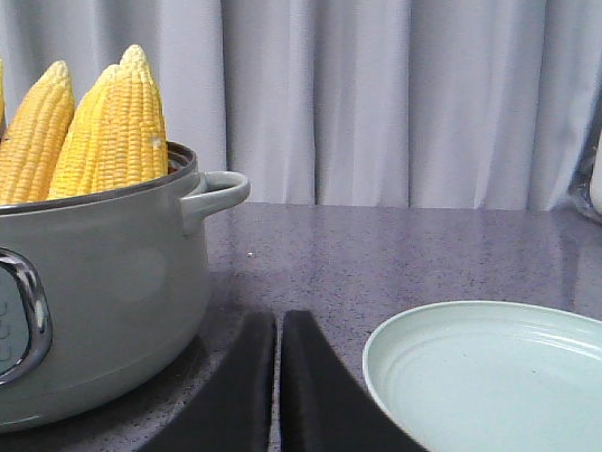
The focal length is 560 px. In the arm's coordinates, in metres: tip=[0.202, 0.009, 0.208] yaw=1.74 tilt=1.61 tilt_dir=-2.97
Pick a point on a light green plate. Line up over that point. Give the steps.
Light green plate: pixel (518, 393)
Spot straight below the gripper: below the image
Error right in the image ≈ 0.146 m
Error up in the image ≈ 0.183 m
Image right, in the arm's axes = (cos(yaw), sin(yaw)) = (cos(1.74), sin(1.74)) = (-0.168, 0.986)
Image up, in the arm's axes = (-sin(yaw), cos(yaw)) = (-0.986, -0.168)
Move = error right * image right + error up * image up = 0.146 * (-0.168, 0.986) + 0.183 * (-0.986, -0.168) = (-0.205, 0.113) m
Target = tip + move = (0.202, 0.009) + (-0.205, 0.113) = (-0.003, 0.122) m
Length of the move = sqrt((-0.205)^2 + 0.113^2) = 0.234 m
Already lined up (within 0.02 m)? 0.234 >= 0.02, so no
